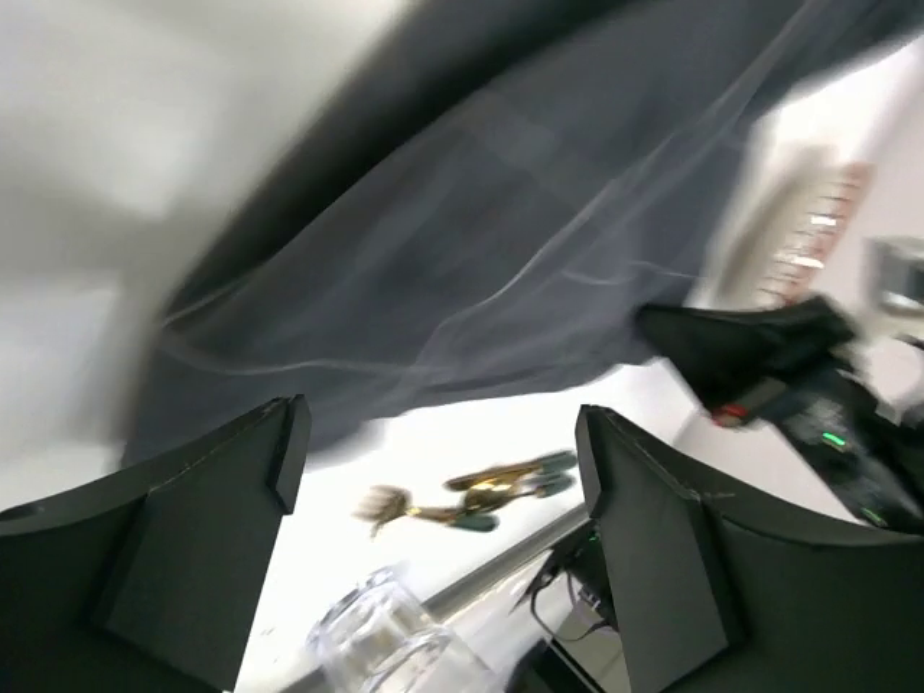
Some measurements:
| range to the fork at (386, 504) from gripper tips | 18 cm. |
